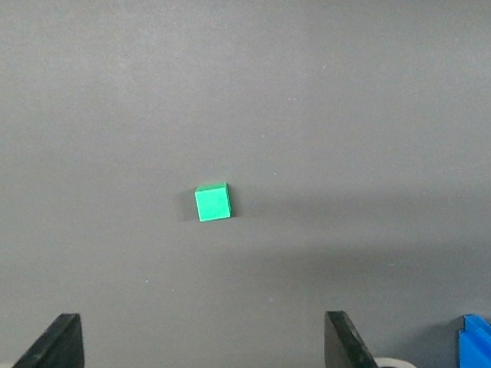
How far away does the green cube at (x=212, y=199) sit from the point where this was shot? 19.2 inches.
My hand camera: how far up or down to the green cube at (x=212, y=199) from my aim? Up by 0.6 inches.
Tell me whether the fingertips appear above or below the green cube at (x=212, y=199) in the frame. Below.
